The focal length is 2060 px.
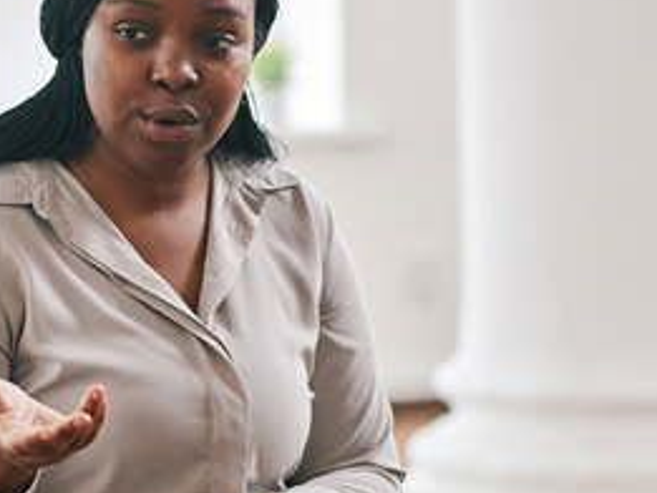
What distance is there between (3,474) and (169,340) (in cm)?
32

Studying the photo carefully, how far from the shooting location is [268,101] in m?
6.81

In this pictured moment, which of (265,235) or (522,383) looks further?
(522,383)

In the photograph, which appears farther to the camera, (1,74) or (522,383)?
(1,74)

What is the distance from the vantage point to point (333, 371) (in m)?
2.32

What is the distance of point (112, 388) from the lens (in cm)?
207

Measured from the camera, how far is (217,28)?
7.22 ft

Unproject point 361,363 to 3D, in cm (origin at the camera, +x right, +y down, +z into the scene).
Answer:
(4, 13, 234)

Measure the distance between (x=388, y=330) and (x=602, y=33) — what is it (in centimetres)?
260

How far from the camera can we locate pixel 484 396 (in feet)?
14.7

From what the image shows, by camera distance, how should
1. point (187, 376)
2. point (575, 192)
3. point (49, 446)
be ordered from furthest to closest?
point (575, 192), point (187, 376), point (49, 446)

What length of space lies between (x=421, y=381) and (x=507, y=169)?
2.50 metres

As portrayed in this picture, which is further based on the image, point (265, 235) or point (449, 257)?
point (449, 257)

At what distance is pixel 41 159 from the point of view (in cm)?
219

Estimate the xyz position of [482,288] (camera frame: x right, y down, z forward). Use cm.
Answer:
(34, 9, 456)

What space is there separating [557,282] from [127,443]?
2.45 meters

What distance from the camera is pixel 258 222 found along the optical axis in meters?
2.28

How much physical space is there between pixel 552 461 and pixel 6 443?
2.70 meters

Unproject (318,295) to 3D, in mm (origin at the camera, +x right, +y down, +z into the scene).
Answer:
(-11, 55, 2306)

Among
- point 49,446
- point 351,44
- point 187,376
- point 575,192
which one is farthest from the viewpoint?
point 351,44

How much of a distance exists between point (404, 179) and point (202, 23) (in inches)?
183

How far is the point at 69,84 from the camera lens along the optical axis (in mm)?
2219

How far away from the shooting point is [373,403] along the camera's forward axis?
2.35 m
